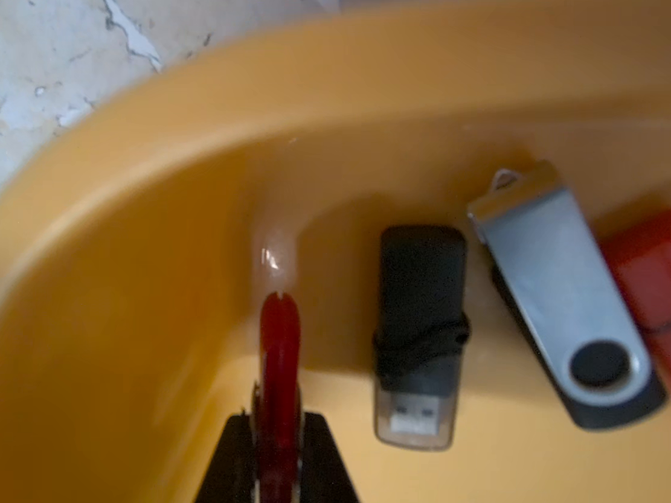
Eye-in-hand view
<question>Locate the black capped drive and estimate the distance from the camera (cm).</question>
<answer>(x=419, y=316), 9.6 cm</answer>
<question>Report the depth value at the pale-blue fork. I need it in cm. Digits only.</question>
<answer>no pale-blue fork in this image</answer>
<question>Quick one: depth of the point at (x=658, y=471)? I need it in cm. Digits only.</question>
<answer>12.2</answer>
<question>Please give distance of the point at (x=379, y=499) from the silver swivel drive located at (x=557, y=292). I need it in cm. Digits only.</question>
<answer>7.9</answer>
